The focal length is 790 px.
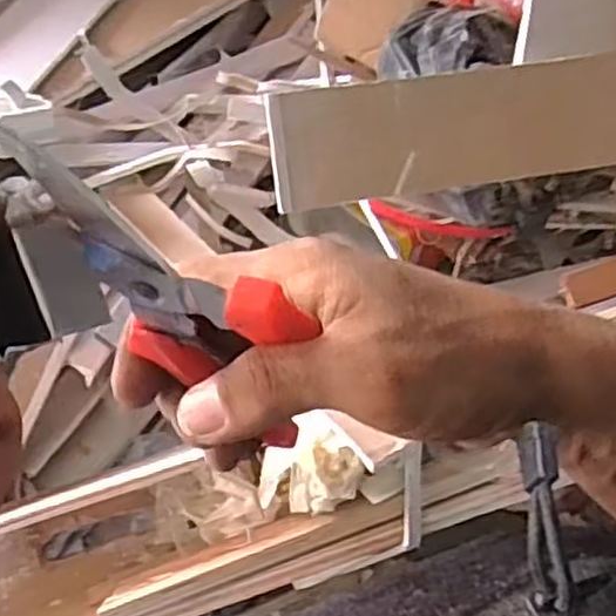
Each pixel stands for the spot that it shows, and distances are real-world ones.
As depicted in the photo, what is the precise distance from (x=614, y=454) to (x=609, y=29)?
62.0 cm

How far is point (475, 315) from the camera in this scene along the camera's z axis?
239 millimetres

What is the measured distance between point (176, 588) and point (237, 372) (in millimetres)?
488

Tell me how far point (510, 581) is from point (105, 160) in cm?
81.0

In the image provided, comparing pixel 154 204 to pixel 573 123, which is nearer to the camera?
pixel 573 123

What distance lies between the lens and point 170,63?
1068mm

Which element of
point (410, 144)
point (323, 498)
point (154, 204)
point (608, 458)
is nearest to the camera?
point (608, 458)

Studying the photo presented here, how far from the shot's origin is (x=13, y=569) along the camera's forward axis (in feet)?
2.621

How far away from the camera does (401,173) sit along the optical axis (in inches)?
29.61

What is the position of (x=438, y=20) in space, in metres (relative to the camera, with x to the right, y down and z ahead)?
(0.132, -0.291, 0.844)

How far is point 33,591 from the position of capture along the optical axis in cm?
79.5

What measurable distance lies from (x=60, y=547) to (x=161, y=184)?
0.438 m

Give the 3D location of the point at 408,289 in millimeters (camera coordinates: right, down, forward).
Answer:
(30, -5, 239)

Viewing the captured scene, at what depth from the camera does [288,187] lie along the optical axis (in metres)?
0.727

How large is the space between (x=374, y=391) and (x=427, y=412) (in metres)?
0.018

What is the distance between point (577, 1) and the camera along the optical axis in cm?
75.9

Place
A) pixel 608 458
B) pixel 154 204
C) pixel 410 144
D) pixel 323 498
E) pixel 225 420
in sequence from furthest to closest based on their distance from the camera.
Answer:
pixel 154 204
pixel 410 144
pixel 323 498
pixel 608 458
pixel 225 420

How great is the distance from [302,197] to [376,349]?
527 millimetres

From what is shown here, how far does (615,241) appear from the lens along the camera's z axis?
960 millimetres

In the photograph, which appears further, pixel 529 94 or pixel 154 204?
pixel 154 204

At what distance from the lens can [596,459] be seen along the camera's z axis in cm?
27.0

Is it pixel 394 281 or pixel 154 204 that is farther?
pixel 154 204

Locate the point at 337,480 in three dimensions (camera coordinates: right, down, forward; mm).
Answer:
(24, 145, 651)
